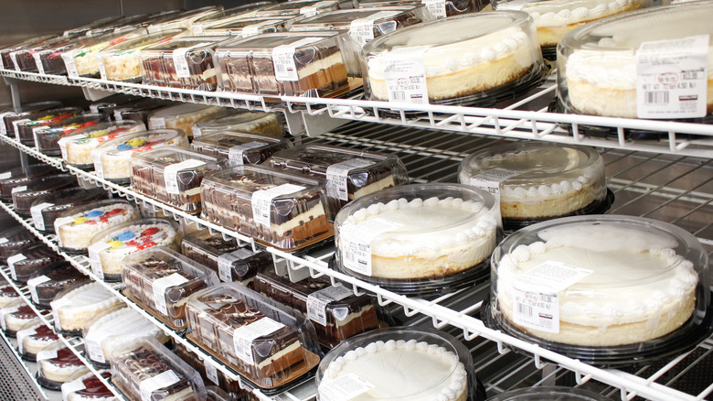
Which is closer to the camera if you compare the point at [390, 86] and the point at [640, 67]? the point at [640, 67]
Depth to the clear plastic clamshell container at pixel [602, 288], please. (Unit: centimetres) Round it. 120 cm
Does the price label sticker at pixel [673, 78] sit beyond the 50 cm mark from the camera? yes
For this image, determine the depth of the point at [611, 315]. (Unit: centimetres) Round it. 118 cm
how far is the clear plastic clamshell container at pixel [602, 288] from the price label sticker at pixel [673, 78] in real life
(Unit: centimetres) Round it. 29 cm
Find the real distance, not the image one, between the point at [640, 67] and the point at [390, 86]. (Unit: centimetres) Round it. 41 cm
